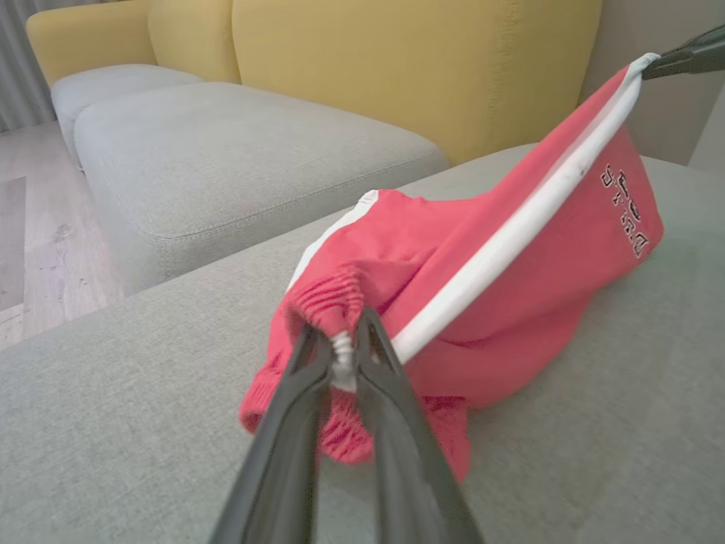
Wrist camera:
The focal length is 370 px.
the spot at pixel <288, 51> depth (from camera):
108 cm
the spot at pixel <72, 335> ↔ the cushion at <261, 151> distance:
42 cm
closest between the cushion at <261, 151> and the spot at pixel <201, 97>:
The cushion at <261, 151>
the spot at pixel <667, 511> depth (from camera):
15 cm
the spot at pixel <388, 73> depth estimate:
80 cm
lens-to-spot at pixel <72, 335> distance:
26 cm
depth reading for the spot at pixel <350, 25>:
85 cm
